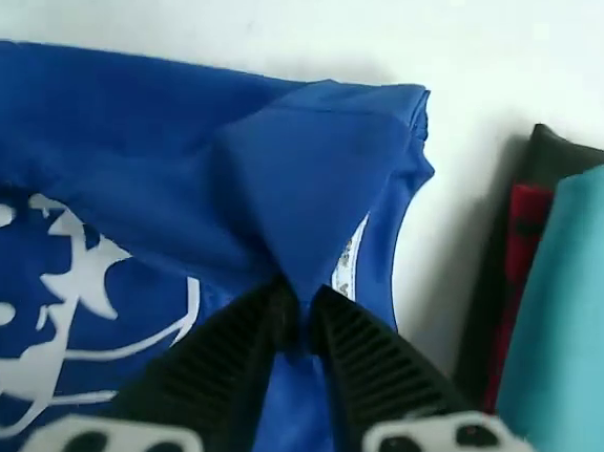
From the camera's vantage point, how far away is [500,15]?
0.197 meters

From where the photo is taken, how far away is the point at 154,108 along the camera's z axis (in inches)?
7.57

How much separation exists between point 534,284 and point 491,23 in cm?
11.2

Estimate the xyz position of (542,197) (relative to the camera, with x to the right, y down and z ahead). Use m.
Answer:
(0.092, -0.011, 0.178)

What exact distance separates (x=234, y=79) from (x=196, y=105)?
0.73 inches

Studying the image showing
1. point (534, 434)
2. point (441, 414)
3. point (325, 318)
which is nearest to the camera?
point (441, 414)

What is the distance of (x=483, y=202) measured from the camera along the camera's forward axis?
200 mm

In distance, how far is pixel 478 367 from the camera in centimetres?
19.2

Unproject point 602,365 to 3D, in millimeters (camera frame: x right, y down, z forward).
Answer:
(96, 45, 147)

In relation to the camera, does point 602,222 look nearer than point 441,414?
No

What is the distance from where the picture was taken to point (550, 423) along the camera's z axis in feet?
0.476

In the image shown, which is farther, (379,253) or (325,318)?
(379,253)

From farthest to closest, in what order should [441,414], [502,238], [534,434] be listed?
[502,238] → [534,434] → [441,414]

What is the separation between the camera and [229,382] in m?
0.093

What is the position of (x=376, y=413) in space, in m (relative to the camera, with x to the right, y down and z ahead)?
(0.013, 0.033, 0.084)

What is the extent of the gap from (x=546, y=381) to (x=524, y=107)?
0.372 ft

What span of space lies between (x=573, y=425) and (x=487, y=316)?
0.053 metres

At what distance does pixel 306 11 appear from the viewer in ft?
0.648

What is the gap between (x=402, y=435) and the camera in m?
0.075

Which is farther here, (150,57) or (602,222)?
(150,57)

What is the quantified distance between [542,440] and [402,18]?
0.166 meters

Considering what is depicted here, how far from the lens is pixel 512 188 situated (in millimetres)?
200

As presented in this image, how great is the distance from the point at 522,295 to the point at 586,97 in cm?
9.6
